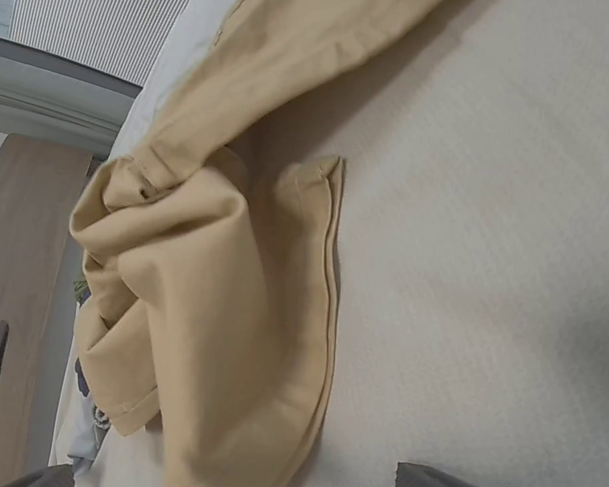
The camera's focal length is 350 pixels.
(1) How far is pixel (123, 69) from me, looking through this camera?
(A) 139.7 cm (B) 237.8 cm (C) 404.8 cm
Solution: (A) 139.7 cm
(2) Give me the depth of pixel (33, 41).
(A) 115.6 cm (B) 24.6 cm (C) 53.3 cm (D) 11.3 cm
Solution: (A) 115.6 cm
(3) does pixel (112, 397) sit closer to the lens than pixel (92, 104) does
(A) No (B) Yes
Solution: (B) Yes
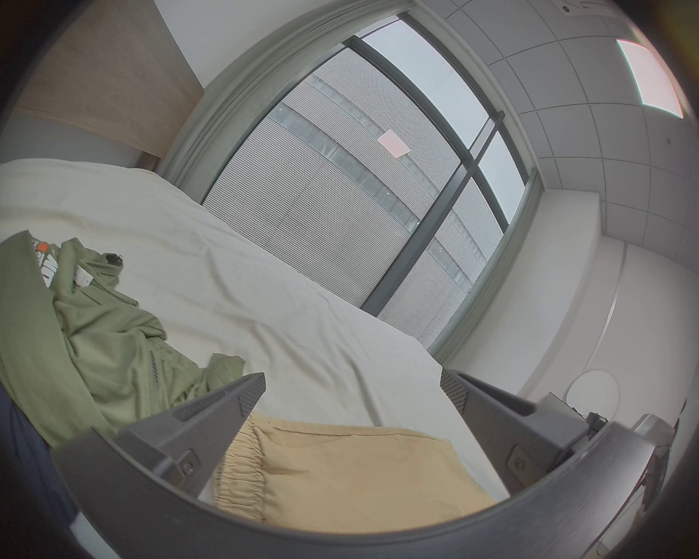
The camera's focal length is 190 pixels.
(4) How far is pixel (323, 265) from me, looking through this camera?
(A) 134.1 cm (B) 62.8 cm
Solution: (A) 134.1 cm
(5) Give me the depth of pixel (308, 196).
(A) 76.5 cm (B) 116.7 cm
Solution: (B) 116.7 cm
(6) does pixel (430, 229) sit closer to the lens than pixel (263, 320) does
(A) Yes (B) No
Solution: (B) No
